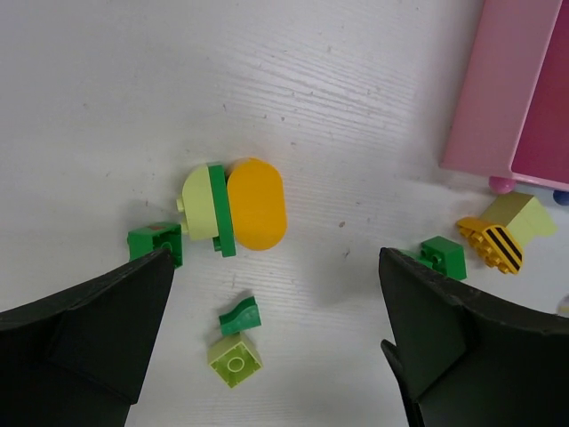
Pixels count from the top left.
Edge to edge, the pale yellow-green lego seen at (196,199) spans 23 mm.
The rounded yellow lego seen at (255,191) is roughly 37 mm across.
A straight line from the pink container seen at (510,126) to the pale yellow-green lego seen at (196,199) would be 220 mm long.
